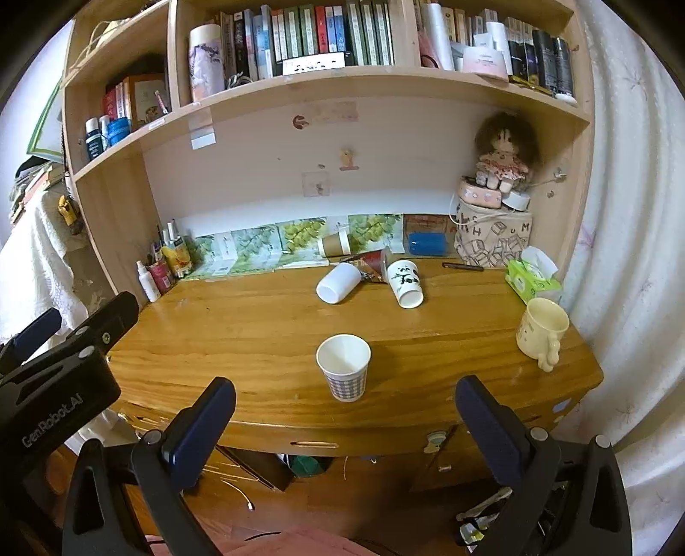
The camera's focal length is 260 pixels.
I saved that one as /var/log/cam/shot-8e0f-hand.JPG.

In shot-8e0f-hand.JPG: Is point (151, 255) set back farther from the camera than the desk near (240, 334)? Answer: yes
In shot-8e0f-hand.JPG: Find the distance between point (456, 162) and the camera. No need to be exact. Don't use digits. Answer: fifty-nine centimetres
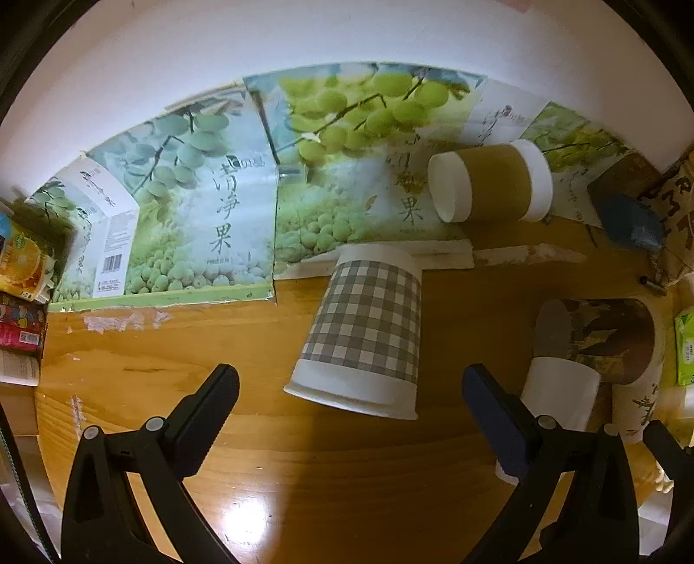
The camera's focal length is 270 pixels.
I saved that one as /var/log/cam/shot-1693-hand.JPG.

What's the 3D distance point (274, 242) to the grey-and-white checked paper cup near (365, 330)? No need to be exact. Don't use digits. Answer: eleven centimetres
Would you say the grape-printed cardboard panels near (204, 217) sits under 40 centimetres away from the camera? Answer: yes
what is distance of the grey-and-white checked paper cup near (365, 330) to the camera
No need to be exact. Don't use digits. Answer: eleven centimetres
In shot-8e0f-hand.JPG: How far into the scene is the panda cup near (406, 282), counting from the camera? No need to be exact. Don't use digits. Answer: fifty-one centimetres
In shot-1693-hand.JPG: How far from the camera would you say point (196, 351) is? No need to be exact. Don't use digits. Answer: seventeen centimetres
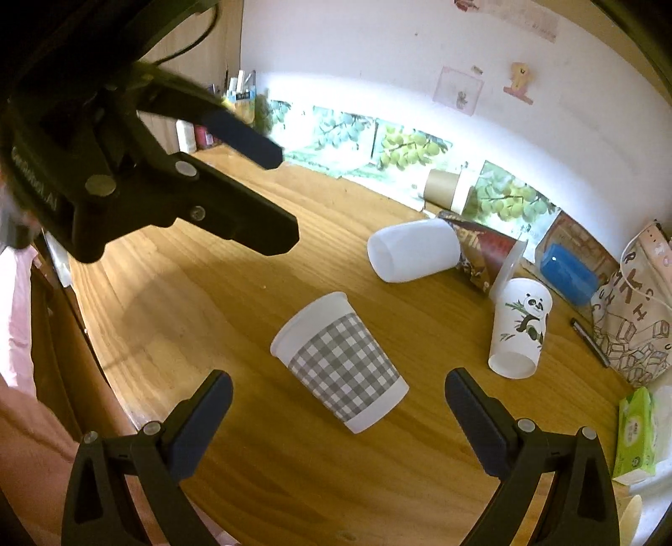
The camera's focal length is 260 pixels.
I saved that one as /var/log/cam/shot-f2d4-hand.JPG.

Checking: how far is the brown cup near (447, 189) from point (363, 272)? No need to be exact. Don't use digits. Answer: twenty-one centimetres
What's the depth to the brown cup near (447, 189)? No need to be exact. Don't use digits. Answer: thirty-five centimetres
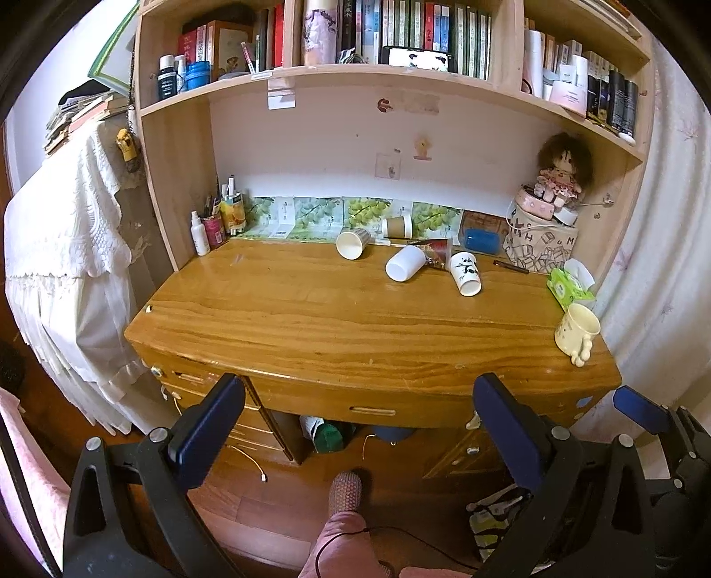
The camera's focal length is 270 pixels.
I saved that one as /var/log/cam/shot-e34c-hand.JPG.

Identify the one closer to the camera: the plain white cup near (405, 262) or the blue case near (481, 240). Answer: the plain white cup
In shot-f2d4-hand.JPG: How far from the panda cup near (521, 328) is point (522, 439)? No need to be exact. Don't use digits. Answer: seventeen centimetres
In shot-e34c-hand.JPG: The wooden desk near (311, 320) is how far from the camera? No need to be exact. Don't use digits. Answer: fifty-one centimetres
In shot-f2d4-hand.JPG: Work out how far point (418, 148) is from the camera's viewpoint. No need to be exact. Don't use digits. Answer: thirty-nine centimetres
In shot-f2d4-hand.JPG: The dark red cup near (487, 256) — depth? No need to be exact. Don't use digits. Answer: twenty-four centimetres
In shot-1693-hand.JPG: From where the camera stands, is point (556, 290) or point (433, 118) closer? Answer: point (433, 118)
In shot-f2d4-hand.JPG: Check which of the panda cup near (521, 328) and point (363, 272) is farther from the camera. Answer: point (363, 272)
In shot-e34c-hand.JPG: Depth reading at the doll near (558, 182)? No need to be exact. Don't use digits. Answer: fifty-three centimetres
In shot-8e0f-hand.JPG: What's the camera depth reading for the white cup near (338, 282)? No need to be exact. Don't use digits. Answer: fifty-four centimetres
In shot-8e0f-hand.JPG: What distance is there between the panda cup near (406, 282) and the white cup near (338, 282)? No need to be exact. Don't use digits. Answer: fourteen centimetres
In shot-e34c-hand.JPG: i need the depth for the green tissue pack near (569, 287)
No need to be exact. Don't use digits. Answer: fifty-two centimetres
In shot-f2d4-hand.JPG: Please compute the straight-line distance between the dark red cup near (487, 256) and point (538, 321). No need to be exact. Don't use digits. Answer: nine centimetres
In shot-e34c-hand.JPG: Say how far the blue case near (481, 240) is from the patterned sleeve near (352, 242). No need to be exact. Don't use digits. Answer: thirty-seven centimetres
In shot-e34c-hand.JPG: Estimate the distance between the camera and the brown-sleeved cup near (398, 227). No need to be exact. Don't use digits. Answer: seventy-four centimetres
